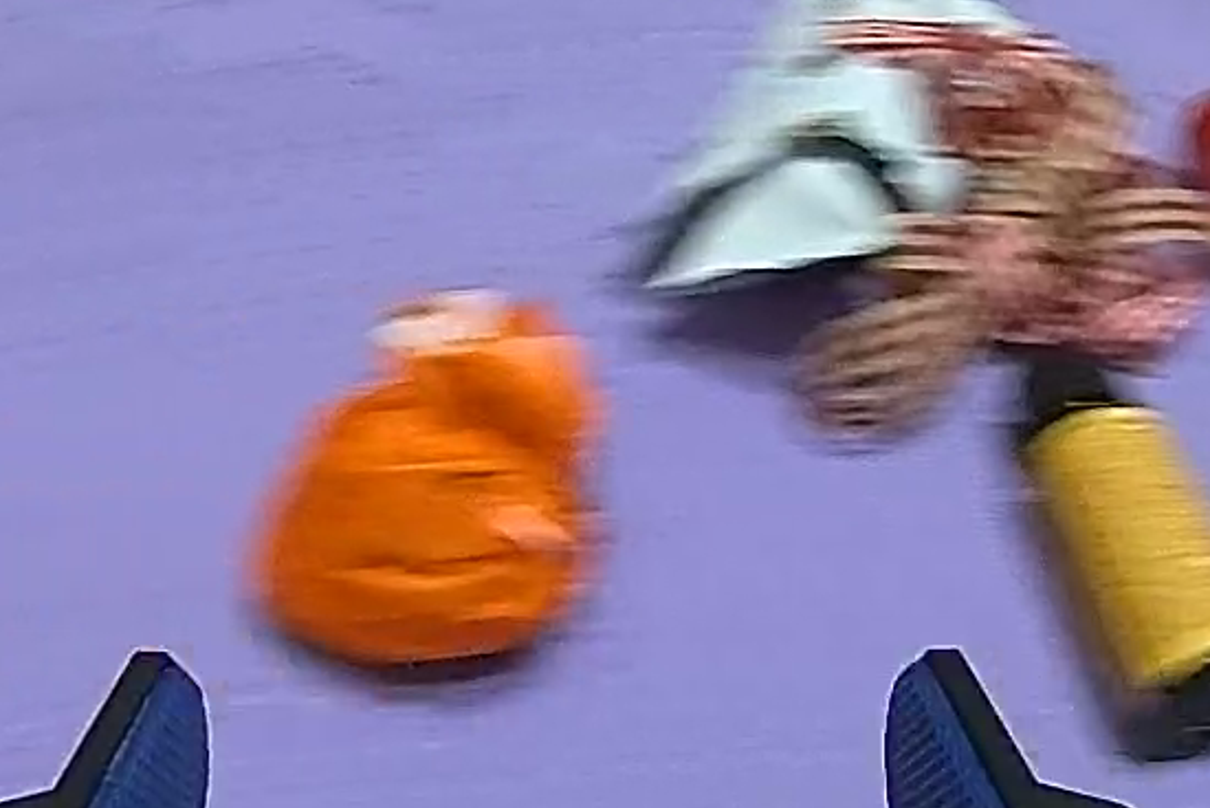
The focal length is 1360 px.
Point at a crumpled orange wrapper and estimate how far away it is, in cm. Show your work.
Location: (432, 518)
Edges: (295, 445), (594, 528)
Apparent size = sqrt((594 - 295)**2 + (528 - 445)**2) = 310 px
Real size ~ 4.2 cm
Depth = focal length * real size / apparent size = 1360 * 4.2 / 310 = 18.4 cm
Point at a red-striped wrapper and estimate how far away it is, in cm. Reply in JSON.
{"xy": [1010, 243], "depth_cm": 22.9}
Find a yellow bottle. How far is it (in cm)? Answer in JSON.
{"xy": [1142, 562], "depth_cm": 17.7}
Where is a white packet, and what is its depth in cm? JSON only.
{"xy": [823, 133], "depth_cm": 22.8}
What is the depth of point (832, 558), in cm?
20.2
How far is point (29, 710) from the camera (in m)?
0.178
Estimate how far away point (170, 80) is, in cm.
30.3
